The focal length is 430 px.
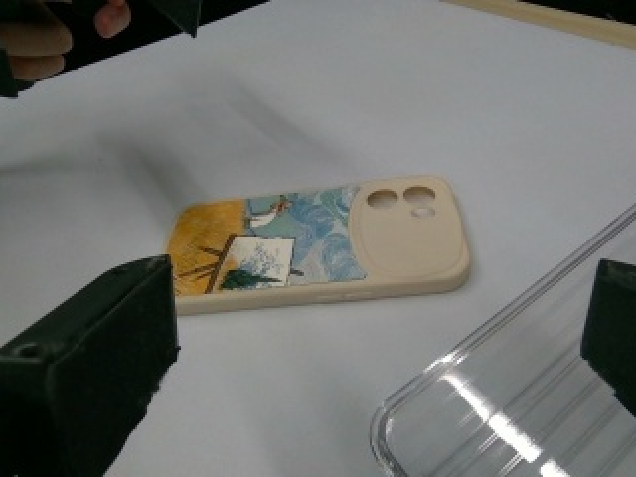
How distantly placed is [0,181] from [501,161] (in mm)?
394

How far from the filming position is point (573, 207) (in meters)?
0.234

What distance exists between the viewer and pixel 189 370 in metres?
0.207

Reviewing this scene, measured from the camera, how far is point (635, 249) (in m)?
0.208

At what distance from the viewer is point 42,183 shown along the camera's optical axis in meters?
0.354

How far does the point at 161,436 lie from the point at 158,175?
0.203 metres

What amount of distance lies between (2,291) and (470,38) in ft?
1.401

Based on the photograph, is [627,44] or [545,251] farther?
[627,44]

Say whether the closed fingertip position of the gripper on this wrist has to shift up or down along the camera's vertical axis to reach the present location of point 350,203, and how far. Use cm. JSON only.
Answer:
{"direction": "up", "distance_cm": 2.7}

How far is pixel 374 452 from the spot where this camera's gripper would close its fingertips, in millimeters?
92

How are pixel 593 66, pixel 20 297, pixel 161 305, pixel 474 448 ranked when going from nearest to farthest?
1. pixel 161 305
2. pixel 474 448
3. pixel 20 297
4. pixel 593 66

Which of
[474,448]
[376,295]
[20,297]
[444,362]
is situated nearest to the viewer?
[474,448]

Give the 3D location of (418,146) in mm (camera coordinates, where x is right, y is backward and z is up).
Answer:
(70, -298, 64)

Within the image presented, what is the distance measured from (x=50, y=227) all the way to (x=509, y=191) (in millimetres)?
308

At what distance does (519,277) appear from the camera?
0.685 feet

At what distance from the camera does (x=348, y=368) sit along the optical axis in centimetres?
19.1

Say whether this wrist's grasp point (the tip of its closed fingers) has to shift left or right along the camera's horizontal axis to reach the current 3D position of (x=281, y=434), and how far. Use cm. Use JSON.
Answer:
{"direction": "left", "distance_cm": 2.8}

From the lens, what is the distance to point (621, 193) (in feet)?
0.770

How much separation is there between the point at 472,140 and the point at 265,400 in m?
0.216

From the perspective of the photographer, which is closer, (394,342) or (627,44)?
(394,342)

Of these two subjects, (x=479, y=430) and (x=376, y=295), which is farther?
(x=376, y=295)

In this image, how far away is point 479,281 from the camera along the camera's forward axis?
0.211m

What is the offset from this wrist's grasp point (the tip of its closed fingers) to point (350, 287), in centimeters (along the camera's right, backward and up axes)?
(0.3, -10.2, -1.8)

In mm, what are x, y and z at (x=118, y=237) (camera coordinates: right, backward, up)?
(-130, -288, 1)

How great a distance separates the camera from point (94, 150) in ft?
1.240

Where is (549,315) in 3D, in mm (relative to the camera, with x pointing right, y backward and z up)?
(105, -191, -35)

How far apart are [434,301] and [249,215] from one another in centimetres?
11.7
